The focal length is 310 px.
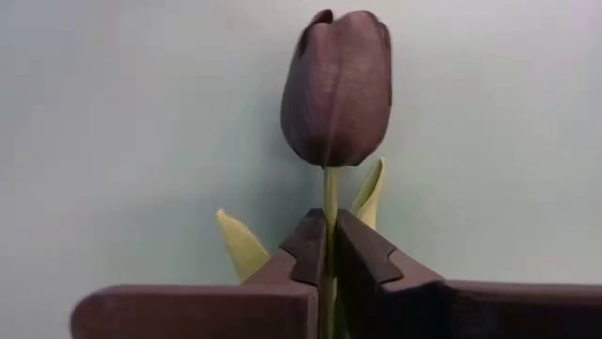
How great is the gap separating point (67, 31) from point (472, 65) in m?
0.138

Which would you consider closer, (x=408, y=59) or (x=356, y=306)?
(x=356, y=306)

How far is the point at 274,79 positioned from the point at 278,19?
21 millimetres

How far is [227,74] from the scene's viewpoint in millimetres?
101

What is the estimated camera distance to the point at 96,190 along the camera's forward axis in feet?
0.315

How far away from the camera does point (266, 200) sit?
103 millimetres

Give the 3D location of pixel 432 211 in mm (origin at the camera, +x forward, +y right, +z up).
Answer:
(111, 47, -14)

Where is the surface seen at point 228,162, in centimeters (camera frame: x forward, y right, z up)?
(10.1, -2.5, 0.3)

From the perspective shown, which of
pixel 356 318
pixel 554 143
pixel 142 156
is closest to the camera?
pixel 356 318

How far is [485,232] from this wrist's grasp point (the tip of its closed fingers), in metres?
0.059

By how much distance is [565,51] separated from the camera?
117 mm

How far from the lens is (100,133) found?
0.313ft

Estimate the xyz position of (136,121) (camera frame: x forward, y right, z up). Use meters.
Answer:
(0.097, -0.053, 0.016)

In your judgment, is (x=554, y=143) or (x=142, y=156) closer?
(x=142, y=156)

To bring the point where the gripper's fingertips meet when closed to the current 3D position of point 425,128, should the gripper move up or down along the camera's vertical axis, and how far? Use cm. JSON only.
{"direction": "up", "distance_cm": 3.5}

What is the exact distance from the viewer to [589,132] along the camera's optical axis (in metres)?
0.119

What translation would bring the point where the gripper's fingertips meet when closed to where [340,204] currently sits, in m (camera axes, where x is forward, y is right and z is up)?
(0.001, 0.003, 0.007)

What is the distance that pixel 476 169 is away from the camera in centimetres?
11.3

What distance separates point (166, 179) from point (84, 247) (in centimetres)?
3.3

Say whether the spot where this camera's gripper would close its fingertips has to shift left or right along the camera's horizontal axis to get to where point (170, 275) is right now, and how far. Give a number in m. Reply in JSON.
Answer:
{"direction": "left", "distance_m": 0.053}

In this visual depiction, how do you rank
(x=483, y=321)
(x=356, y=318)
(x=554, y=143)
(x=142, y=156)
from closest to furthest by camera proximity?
(x=483, y=321)
(x=356, y=318)
(x=142, y=156)
(x=554, y=143)

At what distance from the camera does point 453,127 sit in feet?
0.366

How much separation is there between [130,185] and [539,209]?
148 mm

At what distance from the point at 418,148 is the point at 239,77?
6.7cm

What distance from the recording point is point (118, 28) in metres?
0.096

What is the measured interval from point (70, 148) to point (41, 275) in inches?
1.61
